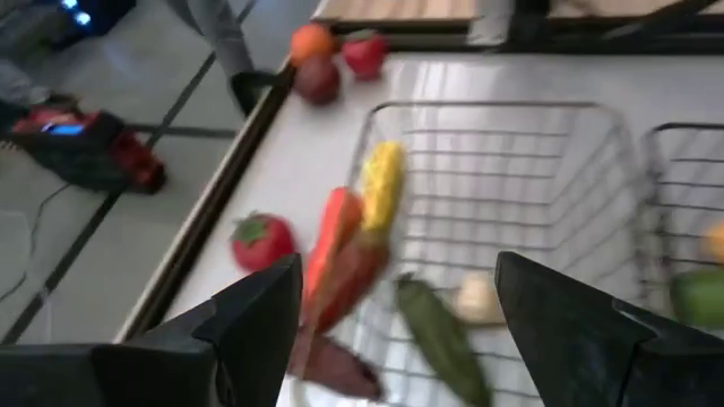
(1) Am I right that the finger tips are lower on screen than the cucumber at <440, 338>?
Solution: No.
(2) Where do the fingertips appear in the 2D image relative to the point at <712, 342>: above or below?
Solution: In the 2D image, the fingertips are above the point at <712, 342>.
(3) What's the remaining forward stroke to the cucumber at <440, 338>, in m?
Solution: Approximately 0.162 m.
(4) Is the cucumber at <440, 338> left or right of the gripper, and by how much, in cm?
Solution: That's 5.4 cm right.
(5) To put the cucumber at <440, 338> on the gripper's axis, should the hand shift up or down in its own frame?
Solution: Shift down.
